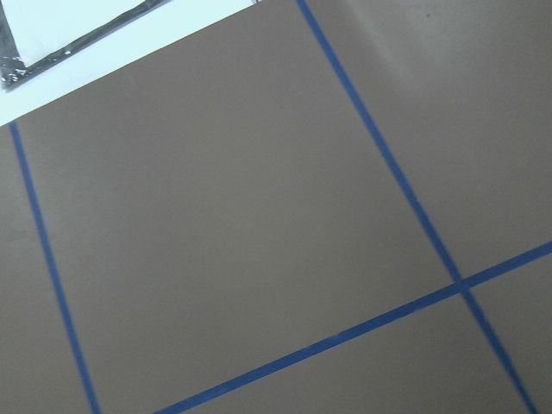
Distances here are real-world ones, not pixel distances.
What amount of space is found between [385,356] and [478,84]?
30.3 cm

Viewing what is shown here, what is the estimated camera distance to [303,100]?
0.461 metres

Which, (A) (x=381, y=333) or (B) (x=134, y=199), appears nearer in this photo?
(A) (x=381, y=333)

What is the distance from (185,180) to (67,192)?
0.149 meters

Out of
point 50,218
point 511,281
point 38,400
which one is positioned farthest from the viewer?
point 50,218

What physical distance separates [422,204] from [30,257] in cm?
44.9

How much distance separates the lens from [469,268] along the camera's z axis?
0.394 m

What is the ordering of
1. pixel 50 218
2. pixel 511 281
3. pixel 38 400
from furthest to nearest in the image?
pixel 50 218 > pixel 38 400 > pixel 511 281

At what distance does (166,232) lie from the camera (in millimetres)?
452

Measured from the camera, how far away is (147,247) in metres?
0.452

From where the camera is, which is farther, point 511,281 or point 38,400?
point 38,400

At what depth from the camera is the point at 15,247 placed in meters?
0.478

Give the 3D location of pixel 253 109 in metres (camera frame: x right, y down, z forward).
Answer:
(-0.027, -0.116, 0.468)

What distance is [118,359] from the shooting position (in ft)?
1.410

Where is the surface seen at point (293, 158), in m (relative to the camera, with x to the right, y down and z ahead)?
(0.019, -0.057, 0.447)

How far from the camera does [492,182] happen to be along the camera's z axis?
0.409 meters

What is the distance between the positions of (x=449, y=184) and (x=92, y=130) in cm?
42.0

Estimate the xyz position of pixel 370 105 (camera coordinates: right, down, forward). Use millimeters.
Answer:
(105, -115, 447)

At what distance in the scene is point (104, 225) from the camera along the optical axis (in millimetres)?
466

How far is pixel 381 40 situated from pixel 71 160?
0.397 meters

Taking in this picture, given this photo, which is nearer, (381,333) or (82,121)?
(381,333)

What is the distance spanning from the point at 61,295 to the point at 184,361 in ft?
0.540

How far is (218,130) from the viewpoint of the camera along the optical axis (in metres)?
0.469
